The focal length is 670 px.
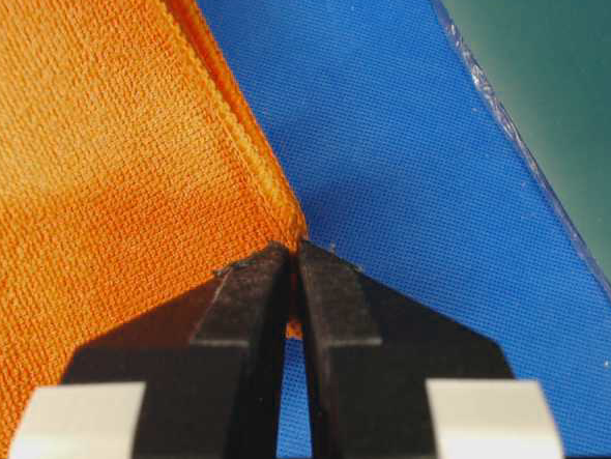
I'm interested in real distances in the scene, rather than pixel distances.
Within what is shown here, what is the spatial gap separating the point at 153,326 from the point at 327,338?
0.024m

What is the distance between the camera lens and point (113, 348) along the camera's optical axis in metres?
0.084

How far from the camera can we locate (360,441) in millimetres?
77

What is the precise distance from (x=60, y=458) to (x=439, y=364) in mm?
44

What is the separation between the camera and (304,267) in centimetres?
12.9

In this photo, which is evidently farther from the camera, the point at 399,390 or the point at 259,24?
the point at 259,24

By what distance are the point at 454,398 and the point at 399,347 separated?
11mm

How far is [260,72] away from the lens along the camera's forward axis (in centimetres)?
23.0

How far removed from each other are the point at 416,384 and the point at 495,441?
0.43 inches

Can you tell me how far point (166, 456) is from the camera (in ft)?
0.256

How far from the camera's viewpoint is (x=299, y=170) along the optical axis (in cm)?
22.3

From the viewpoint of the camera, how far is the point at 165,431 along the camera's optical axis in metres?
0.076

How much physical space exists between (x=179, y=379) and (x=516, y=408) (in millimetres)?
40

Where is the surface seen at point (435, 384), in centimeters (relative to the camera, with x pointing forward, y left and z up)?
(7.9, -1.5, -1.8)

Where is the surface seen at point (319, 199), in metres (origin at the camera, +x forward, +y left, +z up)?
(0.220, -0.005, 0.010)

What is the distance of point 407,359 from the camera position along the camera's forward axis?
0.083 metres

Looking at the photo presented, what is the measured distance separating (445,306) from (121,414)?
0.152m

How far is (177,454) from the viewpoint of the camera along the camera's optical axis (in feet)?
0.248

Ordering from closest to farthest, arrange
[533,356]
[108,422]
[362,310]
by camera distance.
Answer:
1. [108,422]
2. [362,310]
3. [533,356]

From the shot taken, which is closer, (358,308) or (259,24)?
(358,308)

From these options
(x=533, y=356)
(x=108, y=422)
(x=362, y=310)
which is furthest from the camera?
(x=533, y=356)

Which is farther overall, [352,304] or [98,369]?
[352,304]

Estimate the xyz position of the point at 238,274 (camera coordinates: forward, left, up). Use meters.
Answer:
(0.123, 0.012, -0.008)
